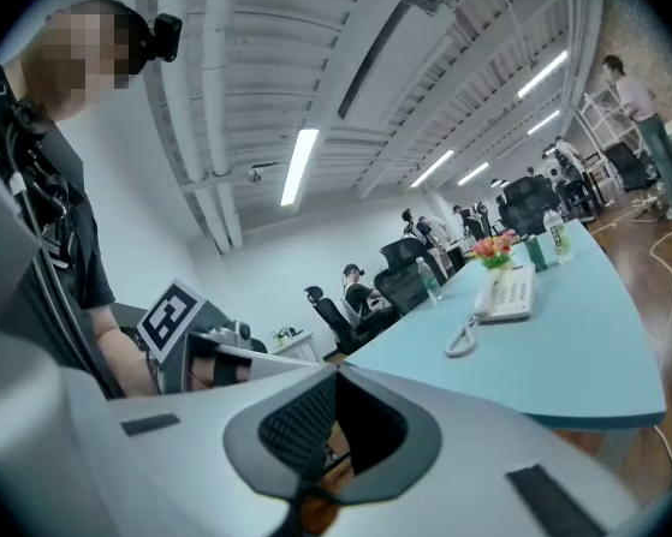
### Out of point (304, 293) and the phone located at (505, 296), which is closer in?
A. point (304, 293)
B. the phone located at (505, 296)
B

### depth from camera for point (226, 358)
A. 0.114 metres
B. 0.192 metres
A

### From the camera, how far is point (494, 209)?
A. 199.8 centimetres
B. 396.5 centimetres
B

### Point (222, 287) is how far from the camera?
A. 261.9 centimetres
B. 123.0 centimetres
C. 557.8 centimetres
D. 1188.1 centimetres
A

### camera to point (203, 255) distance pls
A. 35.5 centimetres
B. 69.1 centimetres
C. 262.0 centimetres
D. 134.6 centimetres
C

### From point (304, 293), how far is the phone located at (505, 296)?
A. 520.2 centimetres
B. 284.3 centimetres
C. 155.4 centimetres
B

